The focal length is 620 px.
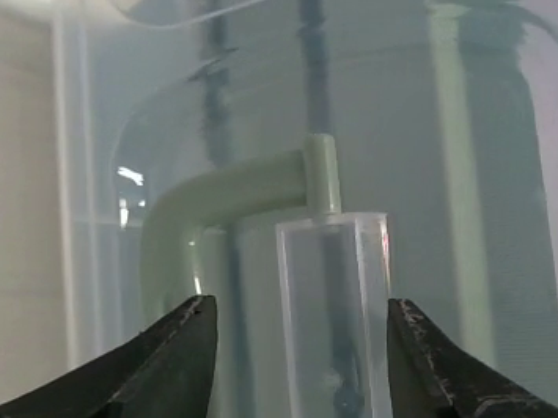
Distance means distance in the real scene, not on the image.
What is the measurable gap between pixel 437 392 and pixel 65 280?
1.007ft

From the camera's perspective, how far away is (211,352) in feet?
0.466

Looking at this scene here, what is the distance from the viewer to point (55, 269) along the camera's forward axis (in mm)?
353

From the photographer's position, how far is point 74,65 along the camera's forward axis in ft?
1.255

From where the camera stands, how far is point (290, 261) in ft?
0.417

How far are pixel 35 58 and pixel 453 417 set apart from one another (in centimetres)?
34.9

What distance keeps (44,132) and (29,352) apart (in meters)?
0.123

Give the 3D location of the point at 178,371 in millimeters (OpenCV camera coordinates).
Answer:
(-18, 30, 113)

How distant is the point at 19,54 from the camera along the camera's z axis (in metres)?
0.357

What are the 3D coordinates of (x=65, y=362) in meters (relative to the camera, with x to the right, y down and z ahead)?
(-0.119, 0.086, 0.348)

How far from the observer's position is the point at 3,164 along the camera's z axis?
339 millimetres

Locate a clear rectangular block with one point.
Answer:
(335, 376)

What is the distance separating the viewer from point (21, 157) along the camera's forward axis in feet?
1.139

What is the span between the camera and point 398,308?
0.130 m
